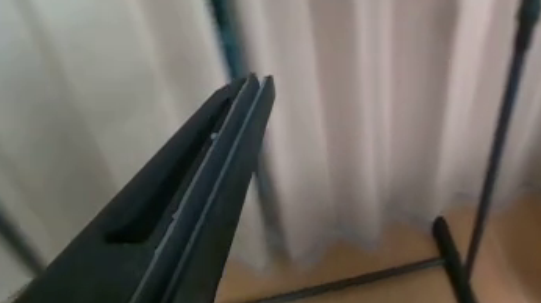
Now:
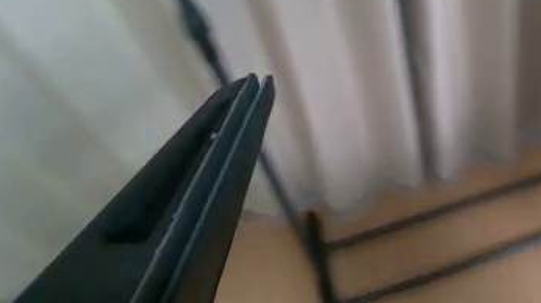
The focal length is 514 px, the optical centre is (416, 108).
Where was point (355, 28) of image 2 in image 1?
[180, 91]
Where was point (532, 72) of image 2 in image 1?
[403, 153]
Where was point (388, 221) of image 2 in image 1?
out of view
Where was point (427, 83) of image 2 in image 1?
[269, 158]
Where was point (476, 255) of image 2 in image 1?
out of view
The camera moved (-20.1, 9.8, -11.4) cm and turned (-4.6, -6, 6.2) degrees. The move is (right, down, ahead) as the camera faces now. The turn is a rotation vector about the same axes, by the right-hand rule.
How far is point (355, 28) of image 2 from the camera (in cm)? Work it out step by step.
Same point in image 1: (180, 91)
Lens distortion: small
With the camera's turn undone = (180, 91) rotated by (4.6, 6, -6.2) degrees = (239, 73)
Parallax in x = 239 - 355 = -116 px
Pixels from centre = 239 - 416 = -177 px
Depth = (focal length * move right - pixels from centre * move ahead) / parallax = (514 * (-20.1) - (-177) * (-11.4)) / (-116) = (-10331.4 - 2017.8) / (-116) = -12349.2 / (-116) = 106.5 cm
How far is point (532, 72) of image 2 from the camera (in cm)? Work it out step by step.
Same point in image 1: (403, 153)
Lens distortion: small
With the camera's turn undone = (403, 153) rotated by (4.6, 6, -6.2) degrees = (459, 110)
Parallax in x = 459 - 532 = -73 px
Pixels from centre = 459 - 416 = 43 px
Depth = (focal length * move right - pixels from centre * move ahead) / parallax = (514 * (-20.1) - 43 * (-11.4)) / (-73) = (-10331.4 - (-490.2)) / (-73) = -9841.2 / (-73) = 134.8 cm
